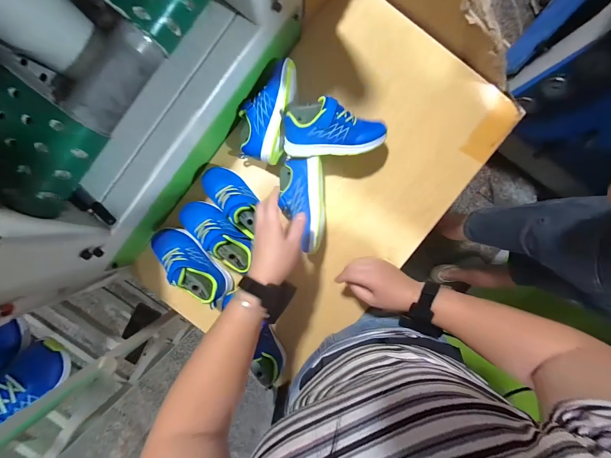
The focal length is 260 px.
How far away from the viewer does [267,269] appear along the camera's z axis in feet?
1.248

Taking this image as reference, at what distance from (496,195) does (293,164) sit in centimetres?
129.2

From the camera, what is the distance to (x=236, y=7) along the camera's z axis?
0.413m

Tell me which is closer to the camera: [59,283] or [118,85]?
[118,85]

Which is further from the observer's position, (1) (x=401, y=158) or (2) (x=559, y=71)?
(2) (x=559, y=71)

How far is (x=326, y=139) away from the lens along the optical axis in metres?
0.481

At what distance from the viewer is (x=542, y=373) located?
321mm

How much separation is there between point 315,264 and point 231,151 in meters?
0.313

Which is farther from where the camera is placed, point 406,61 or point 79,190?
point 406,61

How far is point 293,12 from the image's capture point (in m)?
0.476

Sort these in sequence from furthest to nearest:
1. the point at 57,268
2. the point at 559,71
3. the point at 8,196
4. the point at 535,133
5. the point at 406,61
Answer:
the point at 535,133
the point at 559,71
the point at 406,61
the point at 57,268
the point at 8,196

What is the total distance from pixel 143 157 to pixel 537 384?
670 mm

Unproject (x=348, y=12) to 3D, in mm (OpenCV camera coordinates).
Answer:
(91, -455, 550)

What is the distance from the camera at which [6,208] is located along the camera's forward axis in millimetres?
328

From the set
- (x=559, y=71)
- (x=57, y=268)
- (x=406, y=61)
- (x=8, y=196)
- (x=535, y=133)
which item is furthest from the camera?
(x=535, y=133)

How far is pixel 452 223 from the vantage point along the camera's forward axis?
137.3 cm

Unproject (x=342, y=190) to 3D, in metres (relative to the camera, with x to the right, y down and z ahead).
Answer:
(0.083, -0.084, 0.580)

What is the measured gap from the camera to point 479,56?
526mm

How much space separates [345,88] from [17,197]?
56.5 centimetres

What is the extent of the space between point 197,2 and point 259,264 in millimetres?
361

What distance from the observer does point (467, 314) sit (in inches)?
15.30

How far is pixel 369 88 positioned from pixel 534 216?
0.490 meters

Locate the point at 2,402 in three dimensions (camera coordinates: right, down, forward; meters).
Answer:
(-0.500, 0.288, 0.433)
